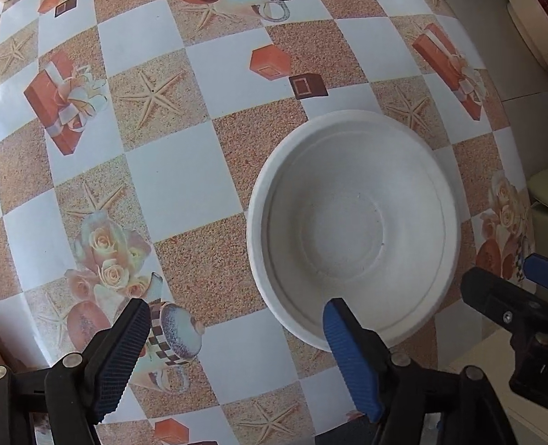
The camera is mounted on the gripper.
### Find the distance between the spot at pixel (40, 433) and the camera.
[A] 15cm
[B] 9cm
[A] 15cm

### Depth-wise, the spot at pixel (15, 184) or the spot at pixel (450, 168): which comes first?
[A] the spot at pixel (450, 168)
[B] the spot at pixel (15, 184)
[B] the spot at pixel (15, 184)

### Based on this photo, what's the distance between the spot at pixel (137, 216) and the spot at pixel (450, 168)?
[A] 25cm
[B] 13cm
[A] 25cm

### What's the range from the camera to the spot at pixel (137, 216)?
[A] 9cm
[B] 18cm
[B] 18cm

### Can you tell how far the spot at pixel (174, 58) is from the camera?
[A] 18cm
[B] 35cm
[C] 25cm
[D] 13cm
[A] 18cm

